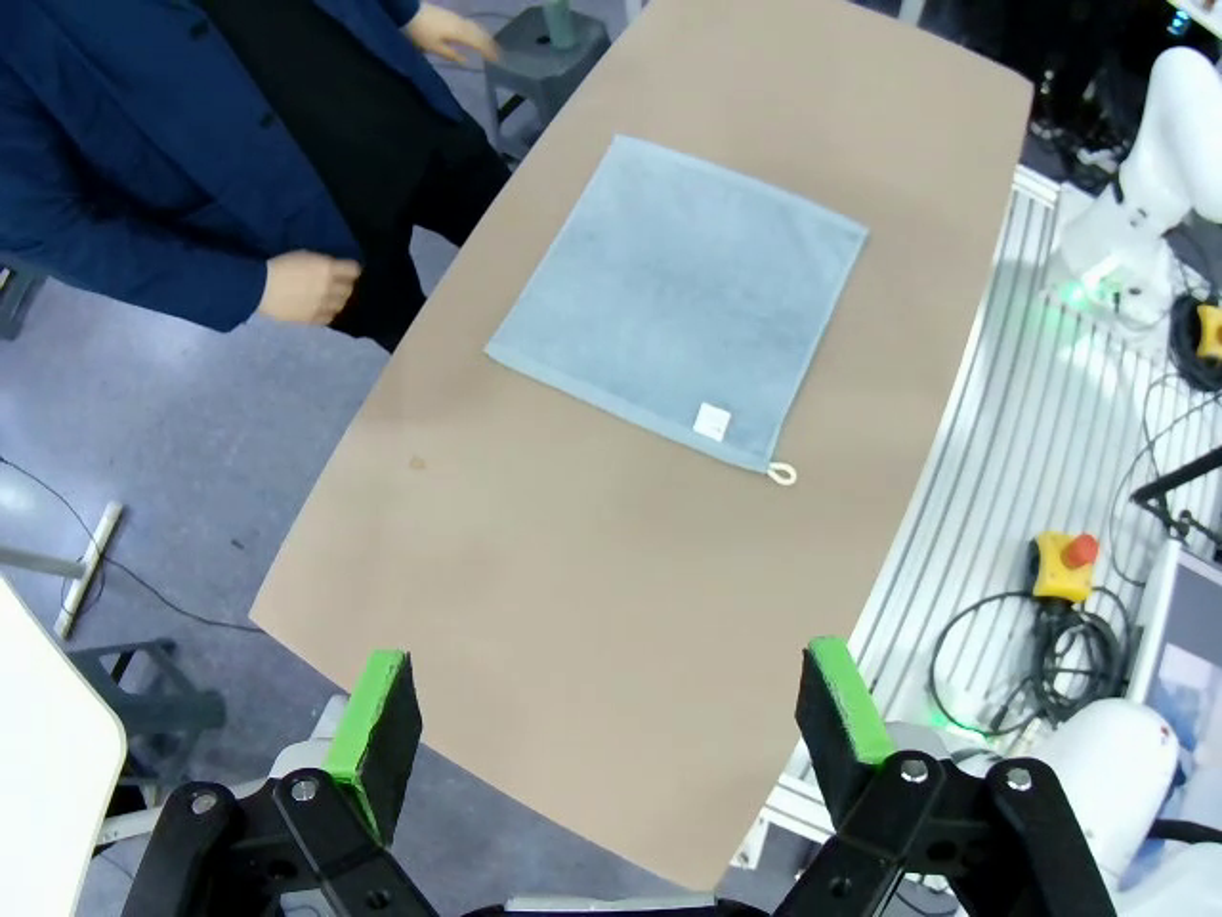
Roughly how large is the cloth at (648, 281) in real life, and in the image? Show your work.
Physical size ≈ 33.0 cm
Endpoints: (554, 242), (813, 351)
Apparent size = √((813 − 554)² + (351 − 242)²) = 281 px
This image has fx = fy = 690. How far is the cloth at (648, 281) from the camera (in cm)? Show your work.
Depth = focal length × physical size ÷ apparent size = 690 × 33.0 ÷ 281 = 81.0 cm
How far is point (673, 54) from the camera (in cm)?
86.9
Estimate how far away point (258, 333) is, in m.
1.87
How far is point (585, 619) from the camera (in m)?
0.69
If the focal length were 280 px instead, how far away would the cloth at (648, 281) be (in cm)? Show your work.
Depth = focal length × physical size ÷ apparent size = 280 × 33.0 ÷ 281 = 32.9 cm
